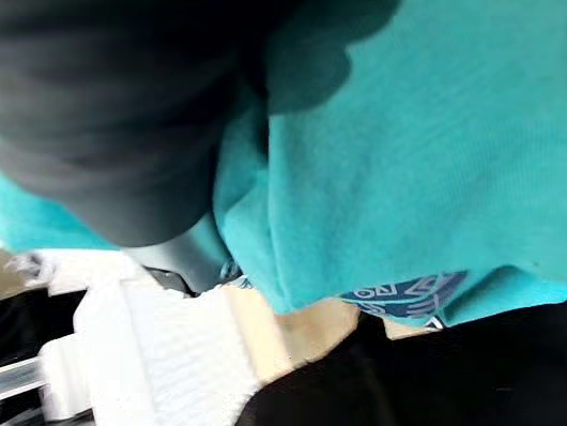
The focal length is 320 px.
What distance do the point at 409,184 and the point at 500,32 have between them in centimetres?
2.8

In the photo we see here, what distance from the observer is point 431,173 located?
0.210ft

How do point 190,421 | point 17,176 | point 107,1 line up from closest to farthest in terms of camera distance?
point 107,1, point 17,176, point 190,421

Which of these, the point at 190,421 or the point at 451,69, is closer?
the point at 451,69

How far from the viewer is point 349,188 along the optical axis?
6.6 centimetres

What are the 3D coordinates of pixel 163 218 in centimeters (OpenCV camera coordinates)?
(-2.7, 0.1, 7.2)

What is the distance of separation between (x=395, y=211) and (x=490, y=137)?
22mm

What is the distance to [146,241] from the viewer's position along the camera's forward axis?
7.8 centimetres

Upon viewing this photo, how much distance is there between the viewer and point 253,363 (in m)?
0.385

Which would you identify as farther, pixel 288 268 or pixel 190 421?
pixel 190 421

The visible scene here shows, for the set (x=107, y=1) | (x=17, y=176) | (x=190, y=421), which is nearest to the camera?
(x=107, y=1)

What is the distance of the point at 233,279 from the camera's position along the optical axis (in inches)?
4.13

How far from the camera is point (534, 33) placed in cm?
5.1

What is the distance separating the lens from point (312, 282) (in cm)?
7.5

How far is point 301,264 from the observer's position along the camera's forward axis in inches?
2.85

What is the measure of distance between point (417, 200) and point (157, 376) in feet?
1.158

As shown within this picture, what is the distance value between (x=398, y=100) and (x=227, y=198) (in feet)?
0.131

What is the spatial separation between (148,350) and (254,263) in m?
0.323

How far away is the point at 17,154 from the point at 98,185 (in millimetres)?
15

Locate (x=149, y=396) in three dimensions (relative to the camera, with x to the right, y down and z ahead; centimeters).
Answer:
(-13.4, 18.3, 32.0)

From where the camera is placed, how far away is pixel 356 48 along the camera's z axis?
0.179 feet

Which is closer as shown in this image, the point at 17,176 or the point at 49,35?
the point at 49,35

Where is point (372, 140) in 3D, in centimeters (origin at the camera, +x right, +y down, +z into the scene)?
(1.7, -1.4, 6.2)
